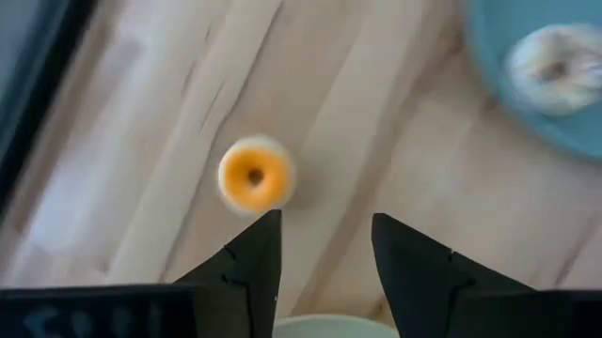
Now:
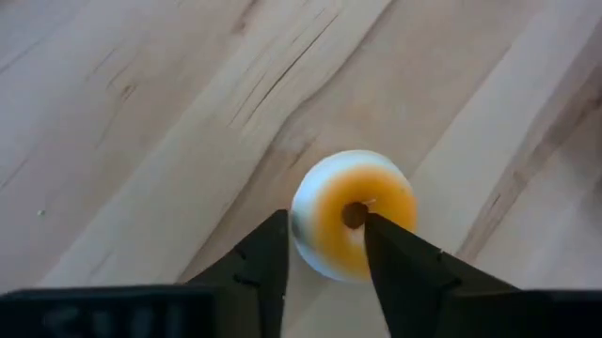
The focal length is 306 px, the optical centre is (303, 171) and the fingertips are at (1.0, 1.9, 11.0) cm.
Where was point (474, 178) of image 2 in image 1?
[353, 134]
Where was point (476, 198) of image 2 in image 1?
[359, 148]
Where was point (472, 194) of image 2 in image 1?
[355, 146]
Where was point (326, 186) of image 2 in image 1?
[224, 165]
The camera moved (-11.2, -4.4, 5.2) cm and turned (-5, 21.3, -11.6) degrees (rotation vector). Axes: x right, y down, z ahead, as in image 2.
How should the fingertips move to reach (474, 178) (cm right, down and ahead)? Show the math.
In image 1: (353, 134)
Lens distortion: small
With the camera's turn undone = (353, 134) rotated by (5, -21.3, 11.6) degrees = (248, 106)
Parallax in x = 248 - 474 = -226 px
Pixels from centre = 248 - 303 = -55 px
Depth = (focal length × move right - pixels from centre × move ahead) / parallax = (306 × (-11.2) - (-55) × 5.2) / (-226) = (-3427.2 - (-286)) / (-226) = -3141.2 / (-226) = 13.9 cm
Right of the camera = (x - centre x) × depth / focal length = (474 - 303) × 13.9 / 306 = 7.8 cm
Down from the camera = (y - centre y) × depth / focal length = (178 - 171) × 13.9 / 306 = 0.3 cm
Offset = (right, down, depth) - fingertips = (7.8, 0.3, 13.9) - (1.0, 1.9, 11.0) = (6.8, -1.6, 2.9) cm
If I closed now, would that point be between the fingertips? no
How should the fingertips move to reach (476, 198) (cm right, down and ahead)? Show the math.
In image 1: (359, 148)
Lens distortion: small
With the camera's turn undone = (359, 148) rotated by (5, -21.3, 11.6) degrees = (251, 121)
Parallax in x = 251 - 476 = -225 px
Pixels from centre = 251 - 303 = -52 px
Depth = (focal length × move right - pixels from centre × move ahead) / parallax = (306 × (-11.2) - (-52) × 5.2) / (-225) = (-3427.2 - (-270.4)) / (-225) = -3156.8 / (-225) = 14.0 cm
Right of the camera = (x - centre x) × depth / focal length = (476 - 303) × 14.0 / 306 = 7.9 cm
Down from the camera = (y - centre y) × depth / focal length = (198 - 171) × 14.0 / 306 = 1.2 cm
Offset = (right, down, depth) - fingertips = (7.9, 1.2, 14.0) - (1.0, 1.9, 11.0) = (6.9, -0.7, 3.0) cm
If I closed now, would that point be between the fingertips? no
